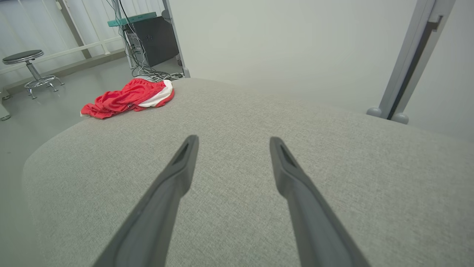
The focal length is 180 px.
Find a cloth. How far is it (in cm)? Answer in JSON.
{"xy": [143, 94], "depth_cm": 43.2}
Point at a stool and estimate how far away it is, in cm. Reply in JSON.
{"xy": [38, 82], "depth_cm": 210.9}
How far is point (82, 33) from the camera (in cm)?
235.9
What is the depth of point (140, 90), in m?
0.447
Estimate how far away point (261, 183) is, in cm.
22.4
